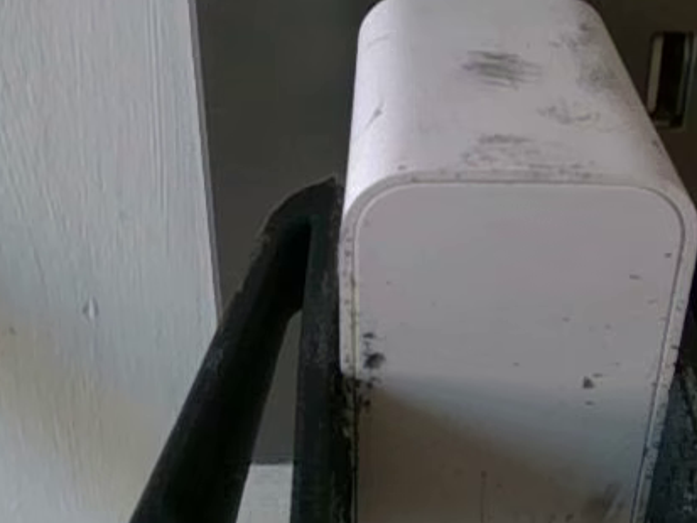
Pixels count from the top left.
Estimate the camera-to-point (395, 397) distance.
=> About 10.1 centimetres from the camera.
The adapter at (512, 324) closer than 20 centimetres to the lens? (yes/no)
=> yes
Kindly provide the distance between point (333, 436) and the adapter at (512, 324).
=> 1.8 centimetres or so.
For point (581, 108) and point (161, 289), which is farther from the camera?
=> Point (161, 289) is more distant.
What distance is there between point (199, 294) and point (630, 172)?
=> That's roughly 8.6 centimetres.
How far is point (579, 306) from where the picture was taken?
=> Roughly 9.5 centimetres.
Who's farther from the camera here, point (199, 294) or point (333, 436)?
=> Point (199, 294) is deeper.
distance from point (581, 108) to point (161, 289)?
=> About 8.0 centimetres, straight-line.
